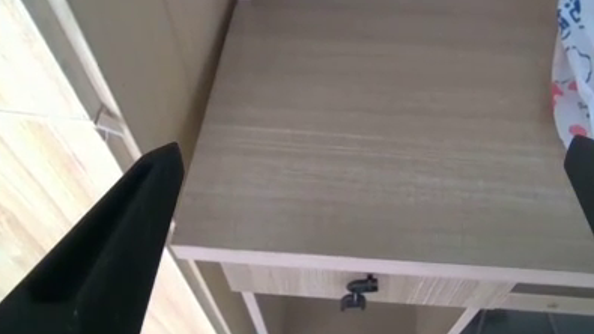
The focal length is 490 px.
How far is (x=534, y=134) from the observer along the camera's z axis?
1.551 ft

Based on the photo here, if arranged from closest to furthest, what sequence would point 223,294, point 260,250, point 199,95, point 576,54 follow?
1. point 260,250
2. point 576,54
3. point 199,95
4. point 223,294

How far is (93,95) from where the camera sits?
1.142 feet

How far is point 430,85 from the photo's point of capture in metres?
0.513

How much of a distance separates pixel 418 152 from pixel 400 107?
5.8 centimetres

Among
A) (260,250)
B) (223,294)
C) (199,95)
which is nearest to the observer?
(260,250)

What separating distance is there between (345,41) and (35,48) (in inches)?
13.15

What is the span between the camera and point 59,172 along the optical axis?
418 millimetres

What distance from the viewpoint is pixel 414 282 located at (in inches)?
18.57

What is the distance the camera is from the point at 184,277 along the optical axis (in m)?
0.575

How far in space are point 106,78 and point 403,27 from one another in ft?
1.142

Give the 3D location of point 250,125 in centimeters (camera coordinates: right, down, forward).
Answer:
(-4.5, -3.9, 48.6)

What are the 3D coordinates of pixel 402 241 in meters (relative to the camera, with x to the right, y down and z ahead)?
(0.088, 0.063, 0.411)

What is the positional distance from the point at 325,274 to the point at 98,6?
0.917 ft

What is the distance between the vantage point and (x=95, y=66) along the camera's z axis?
33.1 cm

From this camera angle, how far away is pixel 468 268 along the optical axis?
39.9cm

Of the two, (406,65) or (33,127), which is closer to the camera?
(33,127)

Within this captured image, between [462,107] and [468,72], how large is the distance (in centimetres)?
5.1

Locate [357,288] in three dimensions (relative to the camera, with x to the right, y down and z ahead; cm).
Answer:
(5.4, 10.9, 44.3)

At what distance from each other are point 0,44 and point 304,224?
0.248 m

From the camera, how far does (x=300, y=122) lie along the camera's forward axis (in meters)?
0.487

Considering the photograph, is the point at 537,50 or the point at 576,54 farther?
the point at 537,50

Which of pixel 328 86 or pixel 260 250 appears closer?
pixel 260 250
